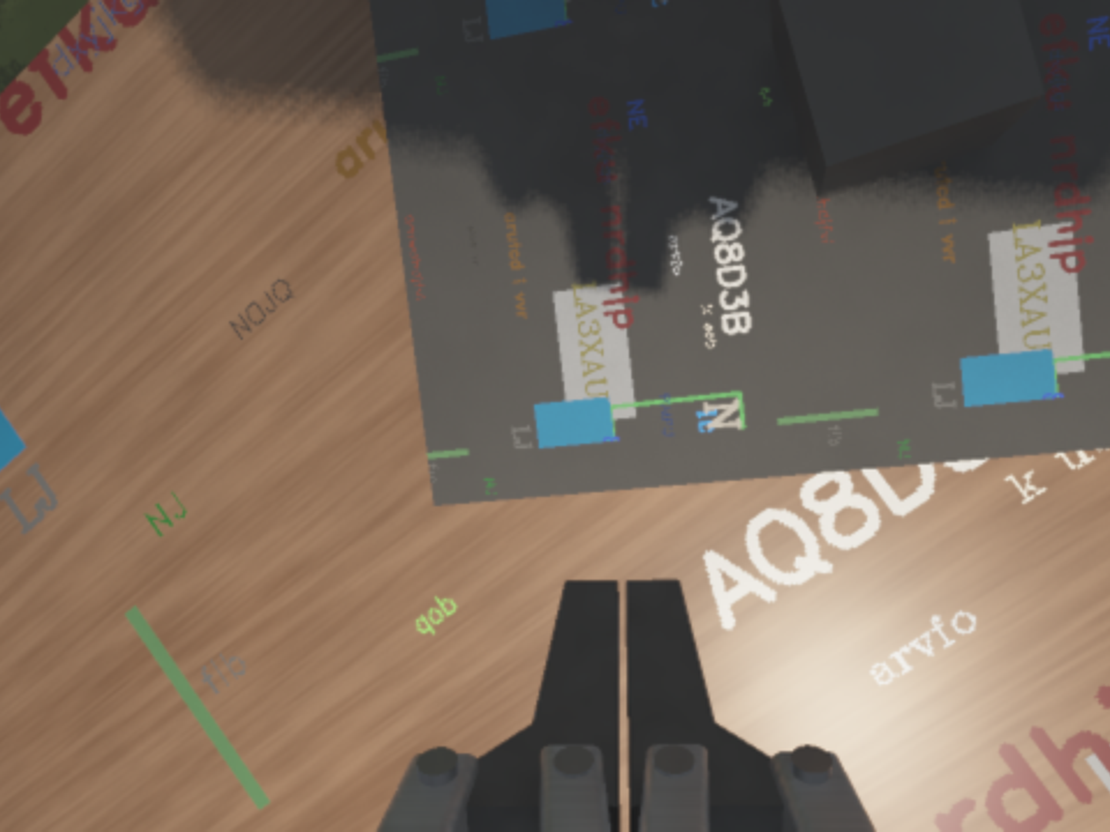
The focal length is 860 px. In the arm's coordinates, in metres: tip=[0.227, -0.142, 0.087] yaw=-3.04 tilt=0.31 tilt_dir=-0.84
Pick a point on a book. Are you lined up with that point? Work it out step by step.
Book: at (879, 313)
Spot straight below the gripper: (692, 494)
Gap right in the image: about 0.049 m
Gap up in the image: about 0.051 m
Image right, in the arm's axes = (cos(yaw), sin(yaw)) = (cos(-3.04), sin(-3.04)) = (-0.995, -0.101)
Image up, in the arm's axes = (-sin(yaw), cos(yaw)) = (0.101, -0.995)
Move = gap right * image right + gap up * image up = 0.049 * (-0.995, -0.101) + 0.051 * (0.101, -0.995) = (-0.044, -0.056) m
Target = tip + move = (0.227, -0.142) + (-0.044, -0.056) = (0.183, -0.198) m
Length of the move = sqrt((-0.044)^2 + (-0.056)^2) = 0.071 m
Lined up (within 0.02 m)? 0.071 >= 0.02, so no
